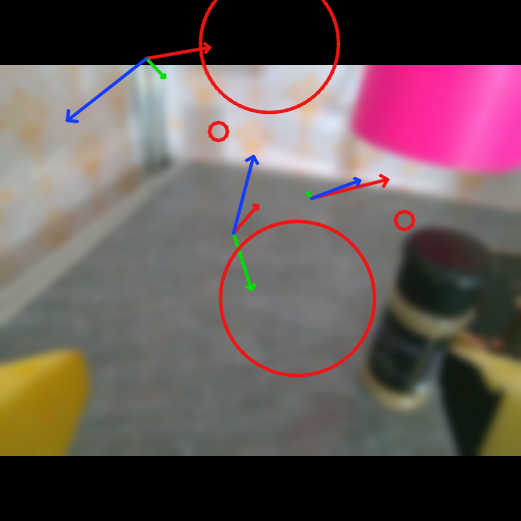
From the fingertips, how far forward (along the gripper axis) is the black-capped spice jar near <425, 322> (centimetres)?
6.9 centimeters.
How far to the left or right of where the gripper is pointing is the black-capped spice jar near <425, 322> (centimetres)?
7.9 centimeters right.
